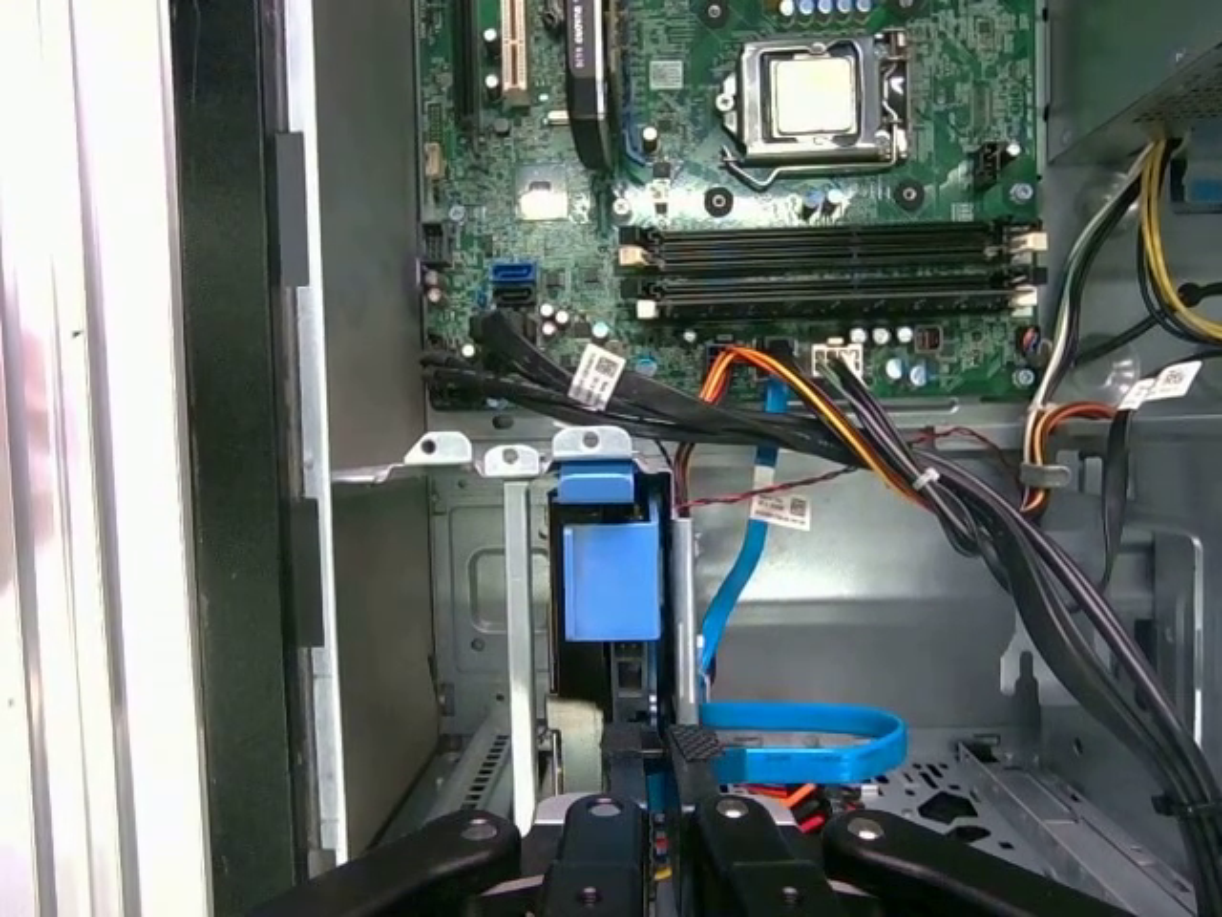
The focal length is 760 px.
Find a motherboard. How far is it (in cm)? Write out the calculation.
Location: (669, 180)
Edge pixels: (424, 199), (1037, 199)
Span in the image = 1037 - 424 = 613 px
Physical span ≈ 24.5 cm
Depth = focal length × physical span / span in the image = 760 × 24.5 / 613 = 30.4 cm
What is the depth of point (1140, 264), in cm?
27.6
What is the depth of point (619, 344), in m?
0.30
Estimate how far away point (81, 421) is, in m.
0.34
